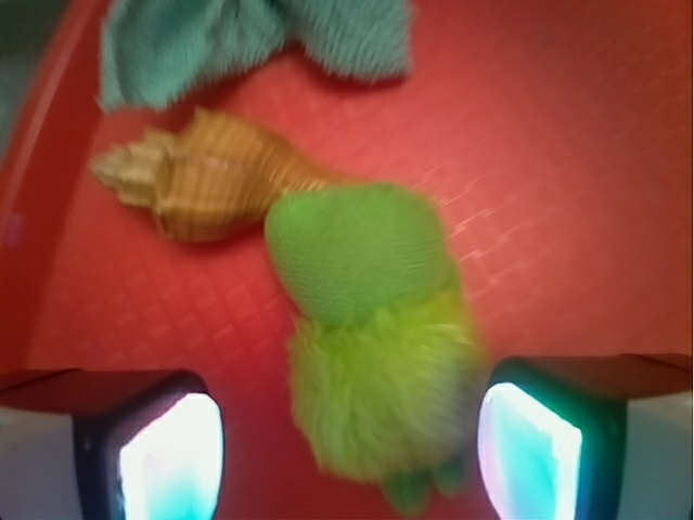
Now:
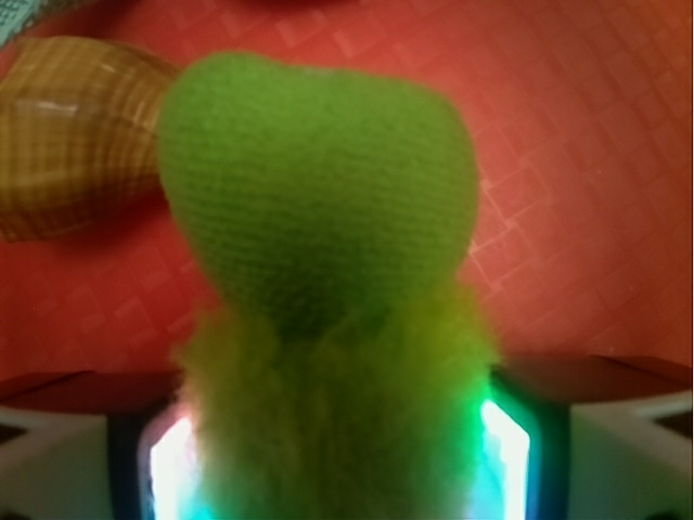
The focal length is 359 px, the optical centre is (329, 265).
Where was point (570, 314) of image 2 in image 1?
[546, 303]
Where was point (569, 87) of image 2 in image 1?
[545, 146]
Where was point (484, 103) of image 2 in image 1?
[484, 158]
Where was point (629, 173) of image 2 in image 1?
[588, 206]
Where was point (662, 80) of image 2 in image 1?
[616, 139]
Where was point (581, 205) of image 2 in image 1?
[553, 228]
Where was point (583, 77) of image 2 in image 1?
[555, 139]
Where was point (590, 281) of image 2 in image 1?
[560, 280]
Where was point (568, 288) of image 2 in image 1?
[544, 285]
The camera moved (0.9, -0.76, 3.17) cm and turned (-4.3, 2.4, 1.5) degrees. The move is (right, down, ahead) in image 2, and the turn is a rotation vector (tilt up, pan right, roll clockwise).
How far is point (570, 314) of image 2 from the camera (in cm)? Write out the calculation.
Same point in image 1: (546, 303)
Lens distortion: too large to triangulate
Depth by eye ≈ 6.5 cm
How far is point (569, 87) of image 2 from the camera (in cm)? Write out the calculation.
Same point in image 1: (545, 146)
Lens distortion: too large to triangulate
Depth by eye ≈ 6.5 cm
